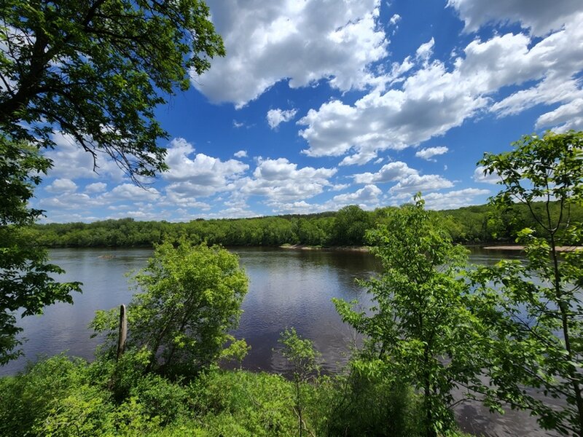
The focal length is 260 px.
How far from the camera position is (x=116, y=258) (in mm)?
68625

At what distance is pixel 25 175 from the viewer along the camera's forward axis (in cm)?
648

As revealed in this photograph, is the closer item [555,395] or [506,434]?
[555,395]

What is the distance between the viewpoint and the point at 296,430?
7.84 metres

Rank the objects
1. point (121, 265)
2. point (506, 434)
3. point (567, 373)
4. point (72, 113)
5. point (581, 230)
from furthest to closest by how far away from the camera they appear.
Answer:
point (121, 265)
point (506, 434)
point (72, 113)
point (581, 230)
point (567, 373)

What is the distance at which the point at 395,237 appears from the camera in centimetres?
818

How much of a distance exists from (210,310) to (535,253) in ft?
42.7

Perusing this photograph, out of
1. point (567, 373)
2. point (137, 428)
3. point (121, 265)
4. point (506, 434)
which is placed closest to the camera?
point (567, 373)

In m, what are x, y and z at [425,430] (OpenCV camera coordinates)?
(3.69, 5.81, 7.14)

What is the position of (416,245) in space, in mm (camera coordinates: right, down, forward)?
(3640, 796, 7578)

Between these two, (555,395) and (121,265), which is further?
(121,265)

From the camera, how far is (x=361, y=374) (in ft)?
25.3

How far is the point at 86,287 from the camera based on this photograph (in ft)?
115

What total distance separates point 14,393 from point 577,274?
1466 centimetres

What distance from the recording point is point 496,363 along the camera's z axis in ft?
14.1

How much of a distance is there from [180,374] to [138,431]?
510 cm

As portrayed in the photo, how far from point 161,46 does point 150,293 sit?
10761mm

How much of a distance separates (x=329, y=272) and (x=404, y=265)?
3778 cm

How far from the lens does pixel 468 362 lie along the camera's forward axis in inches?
209

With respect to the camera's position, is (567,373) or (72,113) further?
(72,113)

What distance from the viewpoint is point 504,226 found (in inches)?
180

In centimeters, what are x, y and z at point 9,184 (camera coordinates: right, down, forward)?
(-638, -77, 589)

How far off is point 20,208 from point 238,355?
415 inches
